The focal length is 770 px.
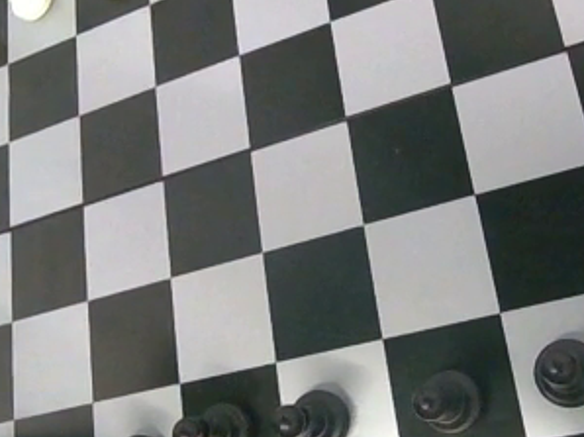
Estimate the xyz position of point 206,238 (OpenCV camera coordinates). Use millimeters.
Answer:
(-25, 6, 231)

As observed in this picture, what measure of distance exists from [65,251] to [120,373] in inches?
1.84

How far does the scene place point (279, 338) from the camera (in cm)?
21.2

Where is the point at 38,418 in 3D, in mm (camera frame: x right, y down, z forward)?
(-78, 62, 244)

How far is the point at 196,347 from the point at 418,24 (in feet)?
0.37

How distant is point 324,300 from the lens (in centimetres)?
20.8

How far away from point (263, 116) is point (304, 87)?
15 millimetres

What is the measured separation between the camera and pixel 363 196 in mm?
211

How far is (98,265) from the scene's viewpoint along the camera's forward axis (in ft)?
0.81

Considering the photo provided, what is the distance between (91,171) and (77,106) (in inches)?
1.01

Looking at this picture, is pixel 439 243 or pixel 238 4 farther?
pixel 238 4

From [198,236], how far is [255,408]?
0.178ft

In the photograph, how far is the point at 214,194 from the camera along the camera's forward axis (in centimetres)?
23.4

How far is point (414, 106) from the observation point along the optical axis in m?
0.21

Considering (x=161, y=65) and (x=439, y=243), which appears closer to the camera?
(x=439, y=243)

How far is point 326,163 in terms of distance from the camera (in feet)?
0.72

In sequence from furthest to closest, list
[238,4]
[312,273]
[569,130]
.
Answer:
[238,4]
[312,273]
[569,130]

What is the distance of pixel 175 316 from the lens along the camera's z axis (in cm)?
22.9

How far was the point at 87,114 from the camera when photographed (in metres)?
0.27

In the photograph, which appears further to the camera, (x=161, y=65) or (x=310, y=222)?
(x=161, y=65)

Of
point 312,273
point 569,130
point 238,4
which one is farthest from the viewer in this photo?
point 238,4

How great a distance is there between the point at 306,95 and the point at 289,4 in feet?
0.10

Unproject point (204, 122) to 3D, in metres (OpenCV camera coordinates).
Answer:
(-0.027, -0.030, 0.242)
